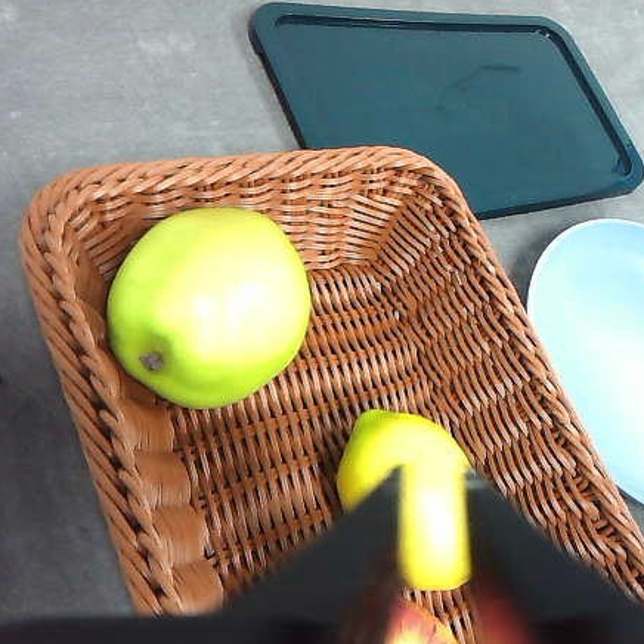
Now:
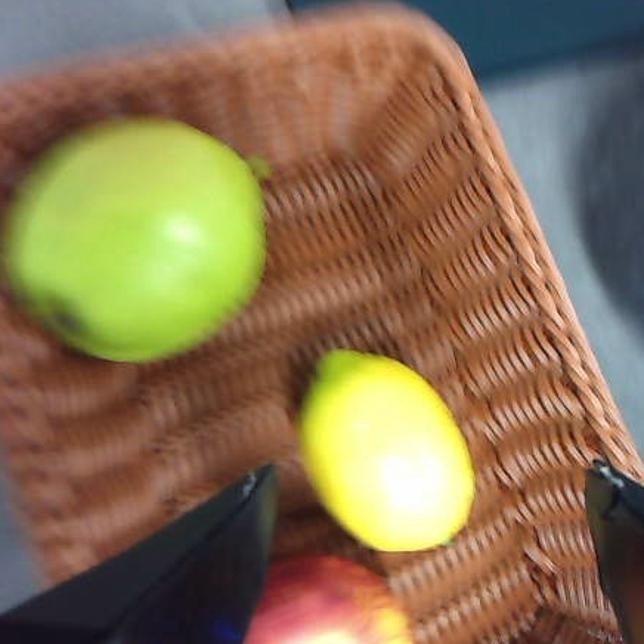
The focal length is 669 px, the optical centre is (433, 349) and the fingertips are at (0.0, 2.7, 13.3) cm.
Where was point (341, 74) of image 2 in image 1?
[361, 192]
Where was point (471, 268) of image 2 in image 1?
[468, 351]
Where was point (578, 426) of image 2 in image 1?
[572, 479]
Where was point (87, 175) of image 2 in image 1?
[183, 235]
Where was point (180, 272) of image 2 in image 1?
[257, 324]
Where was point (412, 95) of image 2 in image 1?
[415, 214]
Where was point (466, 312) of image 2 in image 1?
[463, 390]
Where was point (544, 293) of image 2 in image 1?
[536, 363]
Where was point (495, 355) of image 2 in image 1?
[492, 425]
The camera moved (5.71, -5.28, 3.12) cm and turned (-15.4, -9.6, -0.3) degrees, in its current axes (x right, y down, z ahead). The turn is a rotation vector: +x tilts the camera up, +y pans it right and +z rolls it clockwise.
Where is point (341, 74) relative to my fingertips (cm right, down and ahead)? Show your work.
Match in image 1: (361, 192)
Lens distortion: small
With the camera's turn undone = (361, 192) rotated by (15.4, 9.6, 0.3) degrees = (474, -15)
Parallax in x = 474 - 341 = 133 px
Pixels from centre = 474 - 433 = 41 px
Depth = (focal length * move right - pixels from centre * move ahead) / parallax = (669 * 5.71 - 41 * 3.12) / 133 = (3819.99 - 127.92) / 133 = 3692.07 / 133 = 27.8 cm
Right of the camera = (x - centre x) * depth / focal length = (341 - 433) * 27.8 / 669 = -3.8 cm
Down from the camera = (y - centre y) * depth / focal length = (74 - 349) * 27.8 / 669 = -11.4 cm
From the fingertips = (right, down, depth) - fingertips = (-3.8, -11.4, 27.8) - (0.0, 2.7, 13.3) = (-3.8, -14.1, 14.5) cm
Would closing now pinch that exact spot? no
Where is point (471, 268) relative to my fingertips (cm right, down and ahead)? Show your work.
Match in image 1: (468, 351)
Lens distortion: small
With the camera's turn undone = (468, 351) rotated by (15.4, 9.6, 0.3) degrees = (587, 165)
Parallax in x = 587 - 471 = 116 px
Pixels from centre = 587 - 433 = 154 px
Depth = (focal length * move right - pixels from centre * move ahead) / parallax = (669 * 5.71 - 154 * 3.12) / 116 = (3819.99 - 480.48) / 116 = 3339.51 / 116 = 28.8 cm
Right of the camera = (x - centre x) * depth / focal length = (471 - 433) * 28.8 / 669 = 1.6 cm
Down from the camera = (y - centre y) * depth / focal length = (268 - 349) * 28.8 / 669 = -3.5 cm
From the fingertips = (right, down, depth) - fingertips = (1.6, -3.5, 28.8) - (0.0, 2.7, 13.3) = (1.6, -6.2, 15.5) cm
Would closing now pinch that exact spot? no
